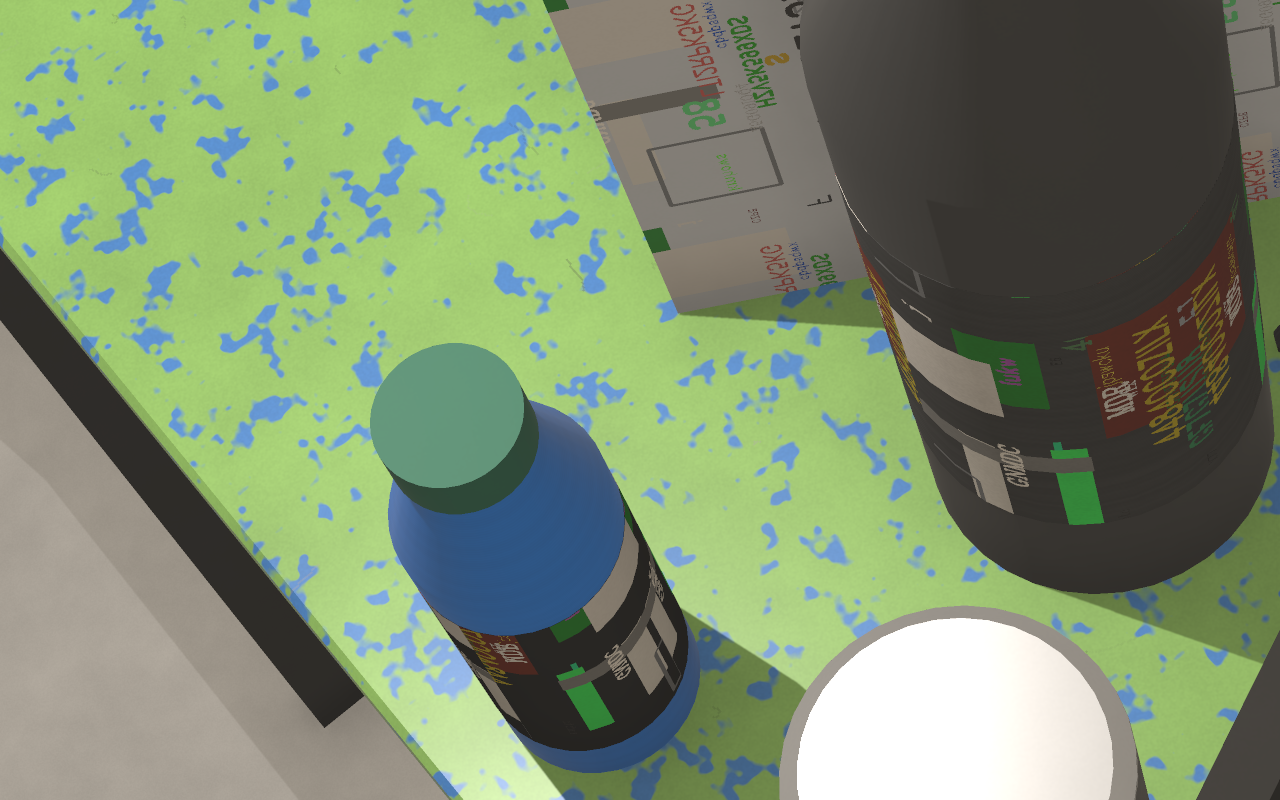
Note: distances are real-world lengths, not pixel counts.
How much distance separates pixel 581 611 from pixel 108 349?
191 mm

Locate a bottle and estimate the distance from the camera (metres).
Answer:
[532, 561], 0.768 metres

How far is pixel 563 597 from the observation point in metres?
0.780

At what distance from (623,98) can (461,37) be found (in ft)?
0.464

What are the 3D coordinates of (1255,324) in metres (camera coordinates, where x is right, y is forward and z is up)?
(0.125, 0.804, 0.015)

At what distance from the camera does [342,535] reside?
2.955 ft

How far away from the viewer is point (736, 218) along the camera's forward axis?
868 millimetres

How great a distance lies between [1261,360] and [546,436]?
6.27 inches

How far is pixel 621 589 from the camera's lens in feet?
2.621

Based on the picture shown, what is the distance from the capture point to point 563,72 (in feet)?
3.082

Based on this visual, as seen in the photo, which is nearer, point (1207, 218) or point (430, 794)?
point (1207, 218)

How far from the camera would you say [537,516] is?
2.502 feet

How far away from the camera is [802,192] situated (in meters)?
0.861

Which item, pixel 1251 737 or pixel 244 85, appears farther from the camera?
pixel 244 85

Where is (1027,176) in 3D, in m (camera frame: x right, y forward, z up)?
(0.067, 0.688, 0.039)

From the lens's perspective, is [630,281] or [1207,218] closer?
[1207,218]

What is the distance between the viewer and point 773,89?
0.819 metres

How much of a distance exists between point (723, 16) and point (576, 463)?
0.314 feet
